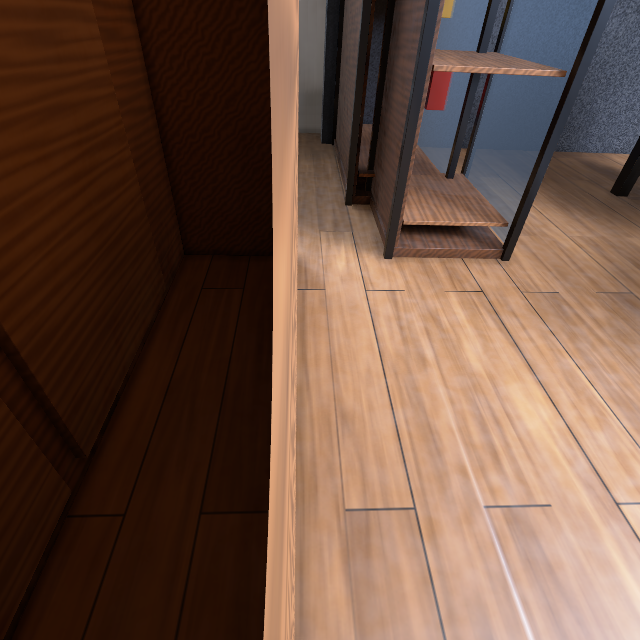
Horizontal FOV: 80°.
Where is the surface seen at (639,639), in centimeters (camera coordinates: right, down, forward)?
(47.6, 47.6, 57.1)

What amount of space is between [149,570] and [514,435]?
0.747 m

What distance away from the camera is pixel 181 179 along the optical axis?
1.193m

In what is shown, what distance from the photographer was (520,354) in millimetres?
1037

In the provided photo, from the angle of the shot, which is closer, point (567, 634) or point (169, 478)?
point (567, 634)

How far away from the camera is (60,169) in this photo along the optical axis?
61.5 centimetres

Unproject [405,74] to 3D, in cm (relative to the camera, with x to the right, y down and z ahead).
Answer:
(27.3, -78.3, 122.2)

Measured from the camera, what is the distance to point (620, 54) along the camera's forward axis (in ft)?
7.387

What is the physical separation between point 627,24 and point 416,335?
249.6 centimetres

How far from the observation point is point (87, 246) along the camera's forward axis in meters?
0.696

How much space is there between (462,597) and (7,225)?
2.796 feet

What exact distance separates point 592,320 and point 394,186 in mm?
737

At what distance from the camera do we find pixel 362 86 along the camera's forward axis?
1452 millimetres

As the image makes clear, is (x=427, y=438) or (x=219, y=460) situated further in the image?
(x=427, y=438)

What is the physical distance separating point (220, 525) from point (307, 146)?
2.299 meters

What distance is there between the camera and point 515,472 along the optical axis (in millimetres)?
770

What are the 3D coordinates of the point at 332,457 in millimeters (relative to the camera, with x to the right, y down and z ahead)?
(25, 279, 778)

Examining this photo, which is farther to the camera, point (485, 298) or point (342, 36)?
point (342, 36)

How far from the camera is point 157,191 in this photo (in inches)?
43.09

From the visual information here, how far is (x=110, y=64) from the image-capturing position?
817 millimetres

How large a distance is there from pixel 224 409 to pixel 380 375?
0.383 meters

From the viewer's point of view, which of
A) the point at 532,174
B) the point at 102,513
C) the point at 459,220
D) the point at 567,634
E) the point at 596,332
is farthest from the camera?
the point at 459,220

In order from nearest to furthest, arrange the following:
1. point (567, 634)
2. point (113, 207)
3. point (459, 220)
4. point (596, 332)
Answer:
point (567, 634) < point (113, 207) < point (596, 332) < point (459, 220)
